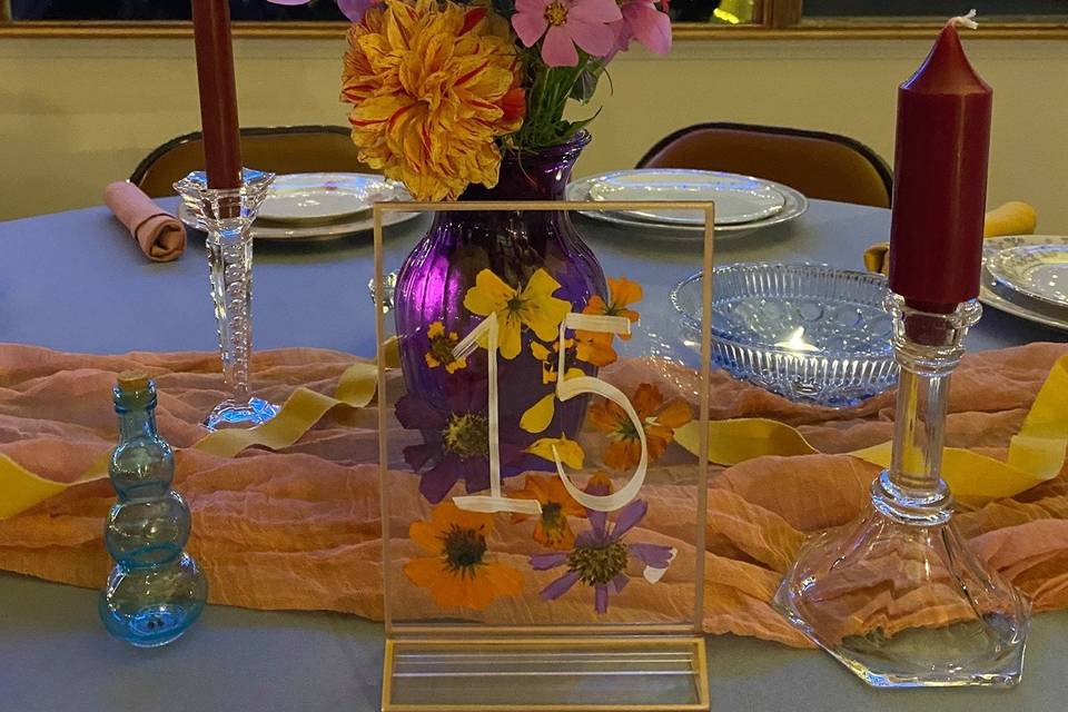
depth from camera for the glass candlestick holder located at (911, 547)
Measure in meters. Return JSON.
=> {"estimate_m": 0.837}
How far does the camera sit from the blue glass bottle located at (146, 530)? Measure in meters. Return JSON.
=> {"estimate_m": 0.832}
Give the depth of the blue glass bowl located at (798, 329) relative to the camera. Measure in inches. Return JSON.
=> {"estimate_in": 44.2}
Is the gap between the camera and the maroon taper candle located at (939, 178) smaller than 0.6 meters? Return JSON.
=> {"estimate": false}
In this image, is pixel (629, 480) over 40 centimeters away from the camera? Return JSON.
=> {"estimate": true}
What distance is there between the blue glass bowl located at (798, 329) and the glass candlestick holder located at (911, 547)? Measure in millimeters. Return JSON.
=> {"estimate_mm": 304}
